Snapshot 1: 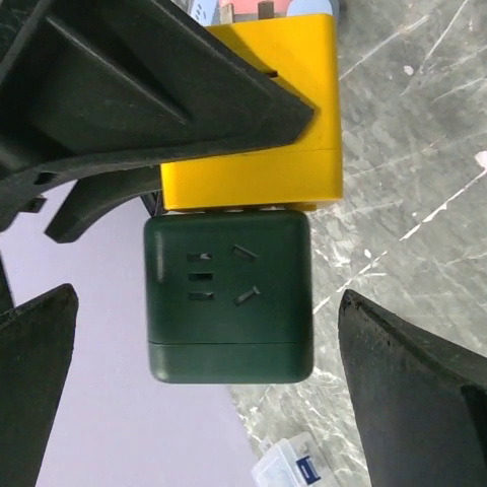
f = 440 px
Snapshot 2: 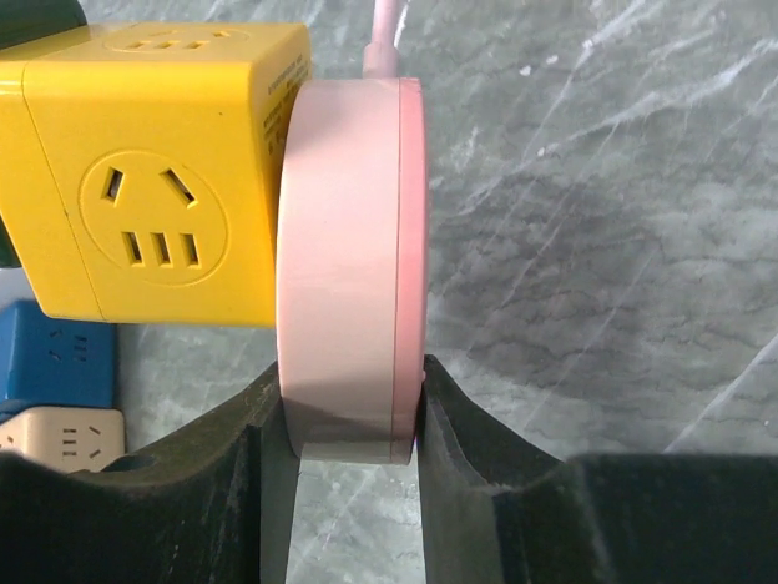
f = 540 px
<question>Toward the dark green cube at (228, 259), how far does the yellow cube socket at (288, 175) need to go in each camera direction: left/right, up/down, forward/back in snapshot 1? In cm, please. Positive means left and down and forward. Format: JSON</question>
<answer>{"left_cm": 1.9, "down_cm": 2.7, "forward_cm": 0.3}</answer>
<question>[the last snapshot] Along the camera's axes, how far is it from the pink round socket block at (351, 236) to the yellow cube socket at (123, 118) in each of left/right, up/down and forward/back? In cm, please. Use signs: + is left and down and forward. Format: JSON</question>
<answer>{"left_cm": 4.1, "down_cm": -2.1, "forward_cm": -0.2}</answer>
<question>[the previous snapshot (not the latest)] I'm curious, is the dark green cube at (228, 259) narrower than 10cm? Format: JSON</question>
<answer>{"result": true}</answer>
